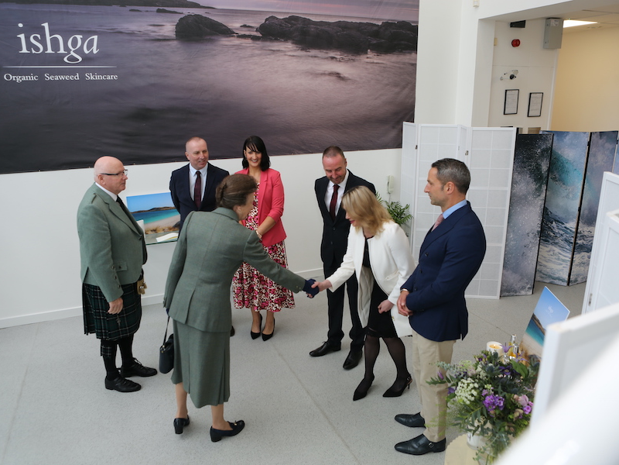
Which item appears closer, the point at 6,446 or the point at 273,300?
the point at 6,446

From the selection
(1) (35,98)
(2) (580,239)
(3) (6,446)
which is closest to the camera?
(3) (6,446)

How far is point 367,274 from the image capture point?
125 inches

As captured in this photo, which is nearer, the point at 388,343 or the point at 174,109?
the point at 388,343

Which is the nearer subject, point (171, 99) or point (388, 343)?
point (388, 343)

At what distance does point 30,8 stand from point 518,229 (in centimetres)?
504

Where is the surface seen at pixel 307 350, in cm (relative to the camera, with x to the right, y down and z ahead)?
(-2, 101, 413)

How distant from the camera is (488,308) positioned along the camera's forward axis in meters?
4.90

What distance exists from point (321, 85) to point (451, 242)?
3458 mm

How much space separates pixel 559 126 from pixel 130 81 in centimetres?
737

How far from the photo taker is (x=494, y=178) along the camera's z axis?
15.9 ft

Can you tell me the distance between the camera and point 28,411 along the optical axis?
10.9ft

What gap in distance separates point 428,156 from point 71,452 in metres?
4.17

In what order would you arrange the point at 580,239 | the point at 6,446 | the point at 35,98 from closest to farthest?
the point at 6,446, the point at 35,98, the point at 580,239

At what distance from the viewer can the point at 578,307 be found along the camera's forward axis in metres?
4.93

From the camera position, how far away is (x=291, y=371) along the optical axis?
382 centimetres

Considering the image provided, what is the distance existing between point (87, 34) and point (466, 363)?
4218 millimetres

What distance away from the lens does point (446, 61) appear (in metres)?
5.84

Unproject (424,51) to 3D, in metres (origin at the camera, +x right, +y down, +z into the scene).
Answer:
(1.36, -2.14, 5.74)

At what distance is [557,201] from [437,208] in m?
1.30

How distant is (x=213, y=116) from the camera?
4970 millimetres

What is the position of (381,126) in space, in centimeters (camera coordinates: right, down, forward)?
(85, -126, 576)

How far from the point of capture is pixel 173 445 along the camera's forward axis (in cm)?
300
